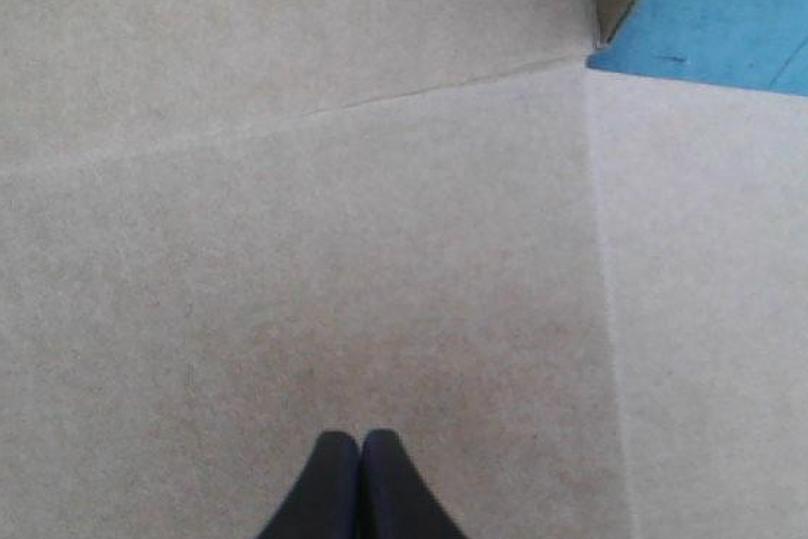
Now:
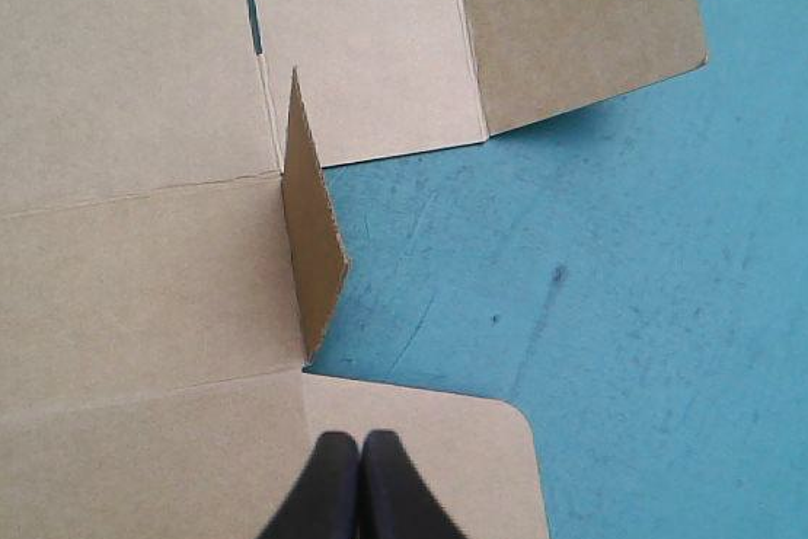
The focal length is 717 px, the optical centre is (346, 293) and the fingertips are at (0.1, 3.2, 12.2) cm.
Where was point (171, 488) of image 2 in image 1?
[315, 304]
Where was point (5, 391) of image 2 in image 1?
[26, 120]
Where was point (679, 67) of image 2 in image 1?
out of view
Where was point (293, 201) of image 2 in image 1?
out of view
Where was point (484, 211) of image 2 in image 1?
out of view
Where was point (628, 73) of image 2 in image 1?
out of view
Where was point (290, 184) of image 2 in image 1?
out of view
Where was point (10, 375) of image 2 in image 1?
[34, 91]
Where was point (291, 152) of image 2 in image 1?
out of view
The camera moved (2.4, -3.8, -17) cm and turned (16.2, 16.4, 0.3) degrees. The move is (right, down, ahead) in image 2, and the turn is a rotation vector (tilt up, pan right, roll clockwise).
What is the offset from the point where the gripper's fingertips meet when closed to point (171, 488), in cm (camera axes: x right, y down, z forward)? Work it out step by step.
Same point in image 1: (315, 304)
Lens distortion: small
Without the rotation = (315, 304) rotated by (-16.2, -16.4, -0.3) degrees = (93, 522)
Disparity in x = 93 − 171 = -78 px
Pixels from centre = 93 − 346 = -253 px
Depth = (focal length × move right − pixels from centre × move ahead) ÷ disparity = (717 × 2.4 − (-253) × (-17)) ÷ (-78) = (1720.8 − 4301) ÷ (-78) = -2580.2 ÷ (-78) = 33.1 cm
Right of the camera = (x − centre x) × depth ÷ focal length = (171 − 346) × 33.1 ÷ 717 = -8.1 cm
Down from the camera = (y − centre y) × depth ÷ focal length = (488 − 293) × 33.1 ÷ 717 = 9.0 cm
From the fingertips = (right, down, depth) − fingertips = (-8.1, 9.0, 33.1) − (0.1, 3.2, 12.2) = (-8.2, 5.8, 20.9) cm
Between the fingers? no
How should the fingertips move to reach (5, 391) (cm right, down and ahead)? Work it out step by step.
Same point in image 1: (26, 120)
Lens distortion: small
Without the rotation = (26, 120) rotated by (-16.2, -16.4, -0.3) degrees = (-251, 317)
Disparity in x = -251 − 5 = -256 px
Pixels from centre = -251 − 346 = -597 px
Depth = (focal length × move right − pixels from centre × move ahead) ÷ disparity = (717 × 2.4 − (-597) × (-17)) ÷ (-256) = (1720.8 − 10149) ÷ (-256) = -8428.2 ÷ (-256) = 32.9 cm
Right of the camera ≈ -15.5 cm
Down from the camera ≈ 4.4 cm
From the fingertips = (right, down, depth) − fingertips = (-15.5, 4.4, 32.9) − (0.1, 3.2, 12.2) = (-15.6, 1.2, 20.7) cm
Between the fingers? no
